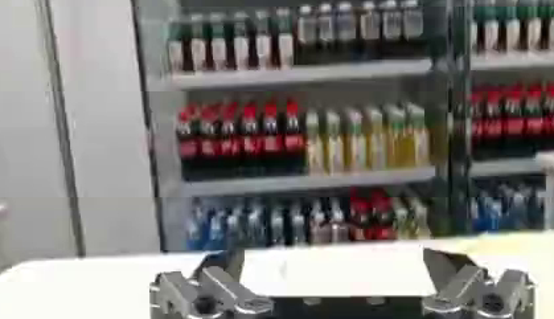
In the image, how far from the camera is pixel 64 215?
2207 millimetres

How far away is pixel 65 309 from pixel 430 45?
4.173ft

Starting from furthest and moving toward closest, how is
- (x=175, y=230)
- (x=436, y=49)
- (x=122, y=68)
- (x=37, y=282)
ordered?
(x=122, y=68) → (x=175, y=230) → (x=436, y=49) → (x=37, y=282)

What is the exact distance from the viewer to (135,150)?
2.13m

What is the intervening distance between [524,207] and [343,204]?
2.081 ft

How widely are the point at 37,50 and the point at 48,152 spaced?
1.561 ft

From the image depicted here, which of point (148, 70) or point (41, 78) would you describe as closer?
point (148, 70)

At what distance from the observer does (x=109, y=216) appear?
2.19 metres

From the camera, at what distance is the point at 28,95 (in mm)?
2120

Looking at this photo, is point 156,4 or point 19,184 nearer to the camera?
point 156,4

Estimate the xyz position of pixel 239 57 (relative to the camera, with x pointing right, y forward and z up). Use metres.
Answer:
(-0.121, 1.461, 0.339)

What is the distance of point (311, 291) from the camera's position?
59.4 centimetres

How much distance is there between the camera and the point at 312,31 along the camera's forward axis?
1444 mm

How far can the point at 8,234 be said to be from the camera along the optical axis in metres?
2.25

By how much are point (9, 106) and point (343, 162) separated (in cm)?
163.8

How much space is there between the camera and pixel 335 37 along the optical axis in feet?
4.74

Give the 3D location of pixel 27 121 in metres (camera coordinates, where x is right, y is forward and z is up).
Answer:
(-1.176, 2.140, 0.182)

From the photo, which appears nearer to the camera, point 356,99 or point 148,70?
point 148,70

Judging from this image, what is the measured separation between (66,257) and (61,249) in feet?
0.15

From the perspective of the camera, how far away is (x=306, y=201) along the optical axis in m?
1.71

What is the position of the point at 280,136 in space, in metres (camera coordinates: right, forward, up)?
(0.016, 1.487, 0.077)

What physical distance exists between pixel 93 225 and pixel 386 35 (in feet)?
5.42

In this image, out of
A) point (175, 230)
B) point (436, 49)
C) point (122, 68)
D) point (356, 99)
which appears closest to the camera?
point (436, 49)
